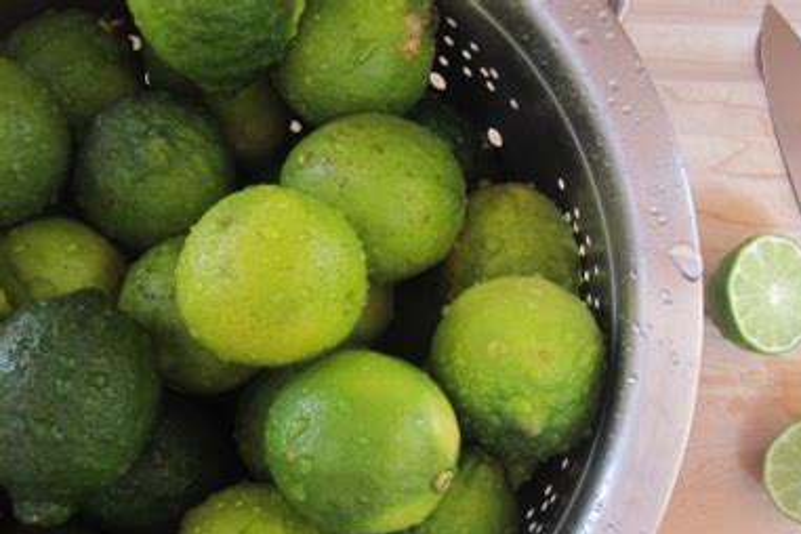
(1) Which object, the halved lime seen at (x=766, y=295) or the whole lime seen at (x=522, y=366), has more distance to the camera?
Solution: The halved lime.
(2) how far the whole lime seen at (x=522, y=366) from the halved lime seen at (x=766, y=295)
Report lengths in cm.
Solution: Around 16.6 cm.
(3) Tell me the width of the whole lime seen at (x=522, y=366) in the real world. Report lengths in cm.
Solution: Around 5.1 cm.
